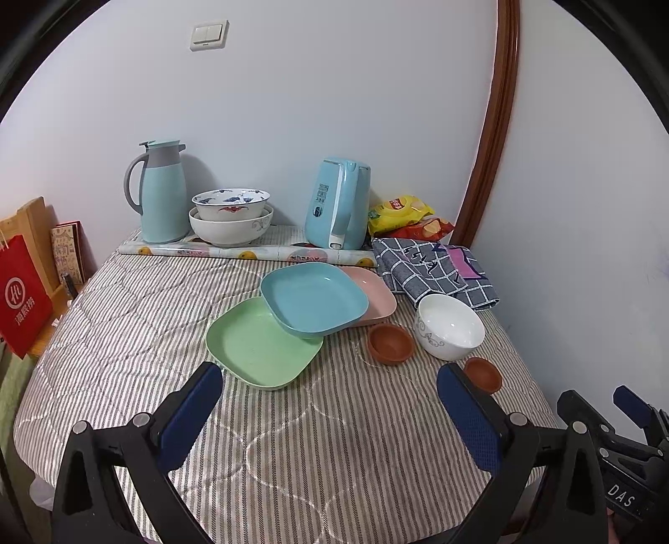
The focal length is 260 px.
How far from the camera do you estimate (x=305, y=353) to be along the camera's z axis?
0.34m

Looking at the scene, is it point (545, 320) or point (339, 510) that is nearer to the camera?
point (339, 510)

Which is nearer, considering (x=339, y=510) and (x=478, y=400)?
(x=478, y=400)

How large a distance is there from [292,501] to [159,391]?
0.21 metres

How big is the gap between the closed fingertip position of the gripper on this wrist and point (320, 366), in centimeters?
22.2

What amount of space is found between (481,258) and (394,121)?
481 millimetres

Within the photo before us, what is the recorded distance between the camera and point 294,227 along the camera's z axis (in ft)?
2.20

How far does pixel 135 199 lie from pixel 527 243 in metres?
1.05

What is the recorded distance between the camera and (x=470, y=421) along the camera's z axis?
75 mm

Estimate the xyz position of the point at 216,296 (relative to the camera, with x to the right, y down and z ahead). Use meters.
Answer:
(-0.196, 0.010, 0.413)

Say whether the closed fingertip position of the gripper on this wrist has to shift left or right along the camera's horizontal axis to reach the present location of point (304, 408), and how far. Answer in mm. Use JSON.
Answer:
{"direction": "left", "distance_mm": 31}

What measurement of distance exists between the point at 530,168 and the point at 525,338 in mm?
445

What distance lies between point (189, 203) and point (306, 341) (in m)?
0.51

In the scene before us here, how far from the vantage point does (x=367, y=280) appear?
1.612ft

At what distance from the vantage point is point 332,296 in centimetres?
40.1

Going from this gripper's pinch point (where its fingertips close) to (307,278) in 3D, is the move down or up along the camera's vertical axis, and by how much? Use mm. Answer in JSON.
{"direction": "up", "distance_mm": 56}

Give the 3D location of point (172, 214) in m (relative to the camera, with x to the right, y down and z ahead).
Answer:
(-0.362, -0.176, 0.491)

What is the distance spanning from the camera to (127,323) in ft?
1.06

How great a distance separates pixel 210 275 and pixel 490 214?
2.514 feet

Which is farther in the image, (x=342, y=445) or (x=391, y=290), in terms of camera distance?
(x=391, y=290)

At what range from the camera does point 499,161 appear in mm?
571

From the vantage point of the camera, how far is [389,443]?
0.26 meters

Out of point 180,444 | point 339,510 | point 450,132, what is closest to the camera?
point 180,444

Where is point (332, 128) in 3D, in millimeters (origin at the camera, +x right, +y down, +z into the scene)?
(5, -406, 551)

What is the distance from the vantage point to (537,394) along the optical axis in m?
0.33

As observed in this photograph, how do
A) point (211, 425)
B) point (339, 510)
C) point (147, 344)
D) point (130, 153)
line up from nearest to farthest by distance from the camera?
point (339, 510), point (211, 425), point (147, 344), point (130, 153)

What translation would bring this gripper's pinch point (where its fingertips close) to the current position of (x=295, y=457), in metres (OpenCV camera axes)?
(-0.037, 0.144, 0.104)
